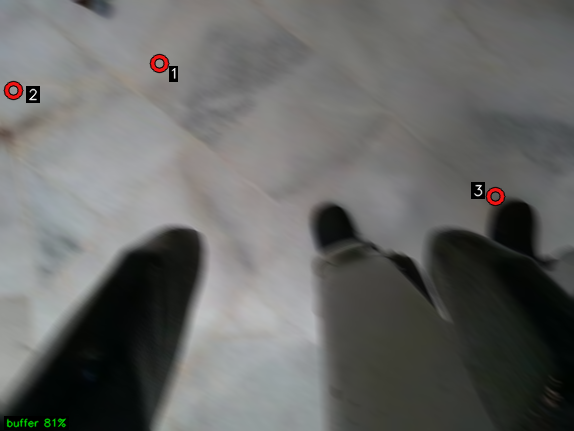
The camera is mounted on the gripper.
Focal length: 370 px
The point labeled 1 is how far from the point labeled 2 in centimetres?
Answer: 30 centimeters
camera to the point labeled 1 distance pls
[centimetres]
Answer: 67 centimeters
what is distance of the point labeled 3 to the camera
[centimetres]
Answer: 64 centimeters
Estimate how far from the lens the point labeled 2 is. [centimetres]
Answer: 70 centimeters
